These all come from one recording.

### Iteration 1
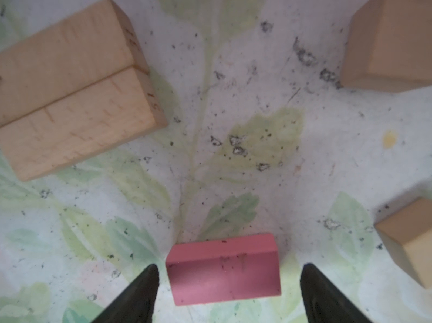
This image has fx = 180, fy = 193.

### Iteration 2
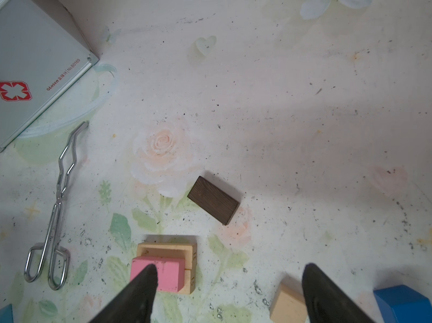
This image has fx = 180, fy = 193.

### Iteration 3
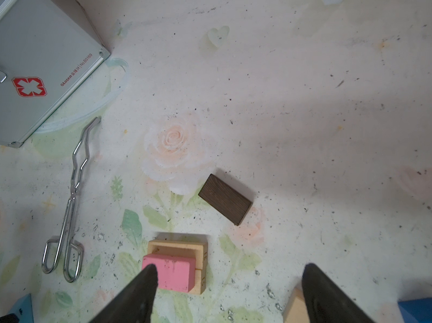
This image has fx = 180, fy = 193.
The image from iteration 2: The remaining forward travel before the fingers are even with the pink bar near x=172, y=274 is seven centimetres.
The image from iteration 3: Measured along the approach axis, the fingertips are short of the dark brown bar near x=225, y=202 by eleven centimetres.
